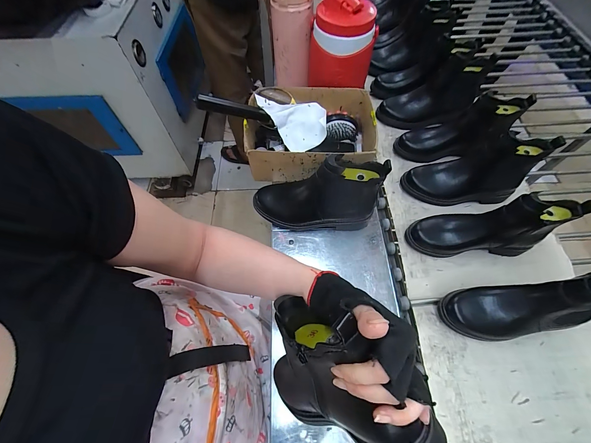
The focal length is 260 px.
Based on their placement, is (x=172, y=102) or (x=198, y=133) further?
(x=198, y=133)

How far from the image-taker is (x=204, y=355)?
32.5cm

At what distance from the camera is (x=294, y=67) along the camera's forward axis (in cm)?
67.6

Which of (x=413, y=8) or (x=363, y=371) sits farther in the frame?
(x=413, y=8)

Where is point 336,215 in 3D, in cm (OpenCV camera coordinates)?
(7.9, -1.2, 51.3)

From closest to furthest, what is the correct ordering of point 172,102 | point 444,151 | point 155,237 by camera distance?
point 155,237
point 444,151
point 172,102

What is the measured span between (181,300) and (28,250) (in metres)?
0.240

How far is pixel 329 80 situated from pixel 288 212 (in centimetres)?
35.2

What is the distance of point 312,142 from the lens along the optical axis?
58.1cm

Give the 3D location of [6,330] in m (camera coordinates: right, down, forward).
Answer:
(-0.155, 0.058, 0.141)

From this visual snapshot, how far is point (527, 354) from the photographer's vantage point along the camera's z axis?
18.15 inches

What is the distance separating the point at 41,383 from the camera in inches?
5.99

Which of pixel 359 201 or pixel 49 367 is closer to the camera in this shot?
pixel 49 367

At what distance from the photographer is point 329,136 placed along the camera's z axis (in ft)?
1.998

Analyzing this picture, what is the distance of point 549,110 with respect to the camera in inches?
29.18

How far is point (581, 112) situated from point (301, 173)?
2.760ft

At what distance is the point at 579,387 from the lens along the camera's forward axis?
43.6cm

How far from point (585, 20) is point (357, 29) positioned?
58.11 inches

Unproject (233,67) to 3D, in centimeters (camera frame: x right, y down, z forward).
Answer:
(-26.3, -65.1, 111.3)

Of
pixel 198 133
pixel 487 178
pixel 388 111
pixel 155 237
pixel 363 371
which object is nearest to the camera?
pixel 363 371

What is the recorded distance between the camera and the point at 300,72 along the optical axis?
68.4 centimetres

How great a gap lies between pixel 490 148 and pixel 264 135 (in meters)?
0.481

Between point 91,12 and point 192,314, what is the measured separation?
1.131 meters
